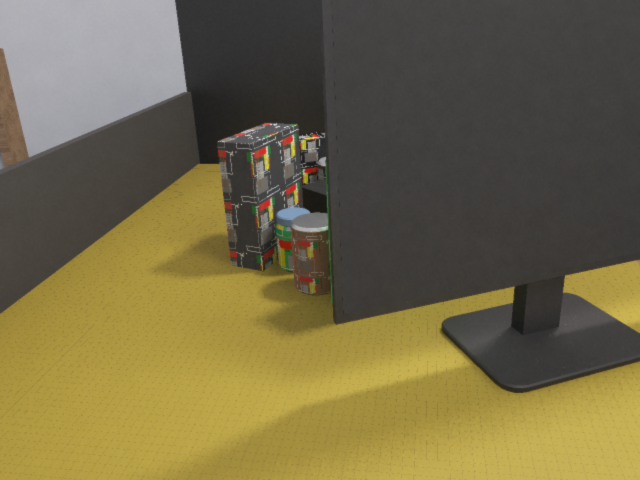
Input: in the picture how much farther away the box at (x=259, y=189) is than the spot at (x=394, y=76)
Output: 15.0 inches
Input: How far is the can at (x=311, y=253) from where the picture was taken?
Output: 34.6 inches
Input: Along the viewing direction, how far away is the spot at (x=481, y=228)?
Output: 26.4 inches
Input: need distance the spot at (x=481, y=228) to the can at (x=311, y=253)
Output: 11.3 inches
